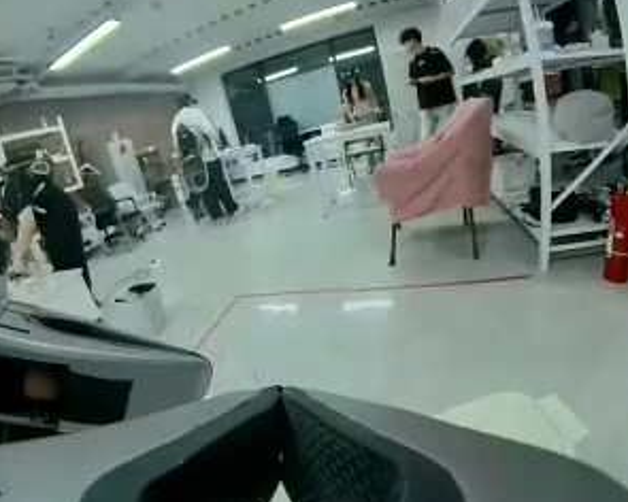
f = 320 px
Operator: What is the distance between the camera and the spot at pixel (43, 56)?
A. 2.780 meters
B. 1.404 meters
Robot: A
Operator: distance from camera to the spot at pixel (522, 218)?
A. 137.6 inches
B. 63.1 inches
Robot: B
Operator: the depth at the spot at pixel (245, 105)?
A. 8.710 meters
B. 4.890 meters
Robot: B
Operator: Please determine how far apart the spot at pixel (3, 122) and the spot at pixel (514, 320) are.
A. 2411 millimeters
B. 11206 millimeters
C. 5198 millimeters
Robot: C
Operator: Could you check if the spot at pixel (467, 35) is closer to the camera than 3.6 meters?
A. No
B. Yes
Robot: B
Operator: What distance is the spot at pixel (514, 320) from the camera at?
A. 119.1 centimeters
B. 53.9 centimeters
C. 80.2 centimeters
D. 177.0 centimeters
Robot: A
